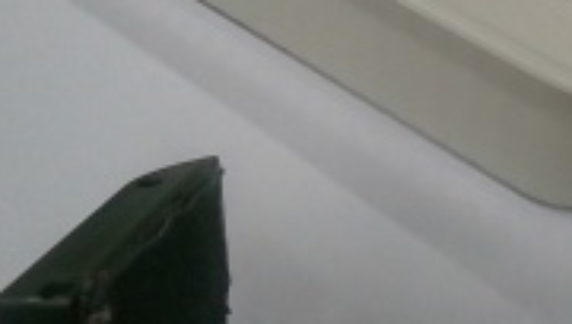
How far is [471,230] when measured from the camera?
0.459 ft

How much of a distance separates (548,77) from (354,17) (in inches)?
1.82

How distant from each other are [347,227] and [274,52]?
0.186ft

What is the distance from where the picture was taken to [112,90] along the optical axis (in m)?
0.17

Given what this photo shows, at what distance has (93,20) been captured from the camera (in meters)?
0.19

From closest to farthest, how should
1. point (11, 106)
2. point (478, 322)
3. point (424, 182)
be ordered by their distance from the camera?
1. point (478, 322)
2. point (424, 182)
3. point (11, 106)

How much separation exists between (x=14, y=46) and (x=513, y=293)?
0.13m

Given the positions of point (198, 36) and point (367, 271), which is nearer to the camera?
point (367, 271)

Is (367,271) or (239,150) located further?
(239,150)

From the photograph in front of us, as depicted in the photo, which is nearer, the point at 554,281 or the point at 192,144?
the point at 554,281

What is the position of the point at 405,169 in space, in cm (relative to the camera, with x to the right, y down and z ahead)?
(2.7, 0.2, 15.2)

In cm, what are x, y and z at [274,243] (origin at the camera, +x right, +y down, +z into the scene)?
(-0.2, 1.6, 14.1)

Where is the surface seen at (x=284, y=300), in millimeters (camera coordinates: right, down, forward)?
(0, 26, 133)

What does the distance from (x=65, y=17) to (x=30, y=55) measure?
0.61 inches

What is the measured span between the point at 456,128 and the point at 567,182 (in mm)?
26

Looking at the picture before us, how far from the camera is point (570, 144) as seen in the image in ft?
0.41

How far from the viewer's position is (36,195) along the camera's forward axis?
0.501 feet

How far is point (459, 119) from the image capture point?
0.14 meters

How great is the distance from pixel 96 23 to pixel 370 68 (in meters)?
0.08

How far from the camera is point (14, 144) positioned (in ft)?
0.53

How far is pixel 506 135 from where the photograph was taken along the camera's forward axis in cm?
13.3

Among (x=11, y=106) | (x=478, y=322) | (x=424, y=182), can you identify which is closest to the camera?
(x=478, y=322)

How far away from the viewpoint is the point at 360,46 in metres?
0.15
